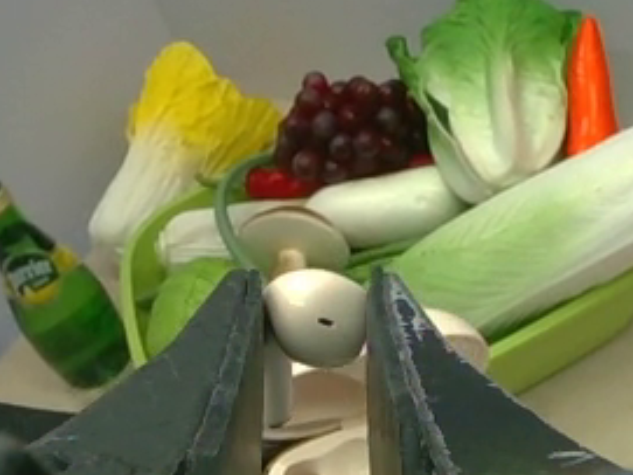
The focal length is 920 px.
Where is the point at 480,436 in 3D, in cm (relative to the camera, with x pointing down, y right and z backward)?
(1.7, 1.4, -8.2)

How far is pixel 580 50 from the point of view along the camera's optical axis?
61.9 centimetres

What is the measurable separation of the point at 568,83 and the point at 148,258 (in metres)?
0.333

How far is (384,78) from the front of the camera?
857mm

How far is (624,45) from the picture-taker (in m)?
0.711

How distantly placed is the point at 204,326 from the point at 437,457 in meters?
0.047

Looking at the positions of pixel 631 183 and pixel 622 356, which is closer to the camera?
pixel 631 183

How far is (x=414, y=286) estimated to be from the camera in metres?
0.553

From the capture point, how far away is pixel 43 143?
0.840m

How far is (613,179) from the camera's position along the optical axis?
0.519 meters

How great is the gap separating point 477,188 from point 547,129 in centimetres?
6.1

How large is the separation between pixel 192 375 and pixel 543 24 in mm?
600

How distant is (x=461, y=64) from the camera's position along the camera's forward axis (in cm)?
63.6

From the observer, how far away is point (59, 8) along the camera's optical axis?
2.733ft

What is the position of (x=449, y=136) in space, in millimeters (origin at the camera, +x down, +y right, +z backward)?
(-69, 91, -624)

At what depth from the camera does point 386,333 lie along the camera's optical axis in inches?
4.46

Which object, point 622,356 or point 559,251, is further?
point 622,356

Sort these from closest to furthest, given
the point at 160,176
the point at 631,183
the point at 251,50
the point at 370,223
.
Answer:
the point at 631,183 < the point at 370,223 < the point at 160,176 < the point at 251,50

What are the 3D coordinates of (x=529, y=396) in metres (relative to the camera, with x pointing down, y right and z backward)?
(0.103, 0.139, -0.605)

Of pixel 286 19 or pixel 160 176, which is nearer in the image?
pixel 160 176

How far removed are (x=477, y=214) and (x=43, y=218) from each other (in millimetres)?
457

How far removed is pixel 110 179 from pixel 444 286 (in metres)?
0.471

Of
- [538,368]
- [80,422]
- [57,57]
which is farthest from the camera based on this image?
[57,57]
